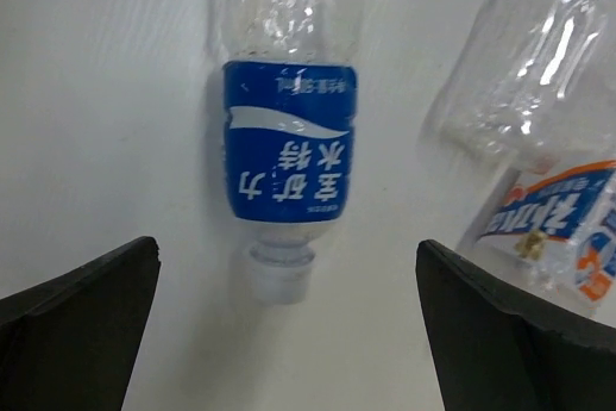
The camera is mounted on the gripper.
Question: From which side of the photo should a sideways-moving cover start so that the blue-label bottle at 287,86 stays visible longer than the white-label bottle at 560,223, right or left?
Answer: right

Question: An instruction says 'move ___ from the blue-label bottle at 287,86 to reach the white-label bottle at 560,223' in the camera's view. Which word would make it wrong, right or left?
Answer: left

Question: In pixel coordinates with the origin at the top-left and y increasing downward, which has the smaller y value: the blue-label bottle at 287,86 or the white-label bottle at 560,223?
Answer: the blue-label bottle

